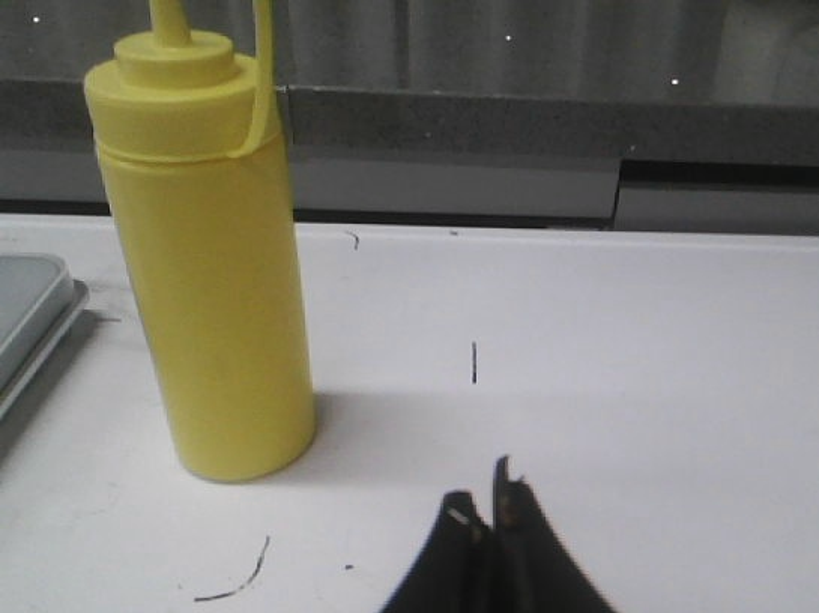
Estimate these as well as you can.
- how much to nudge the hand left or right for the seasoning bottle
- 99 mm to the left, approximately.
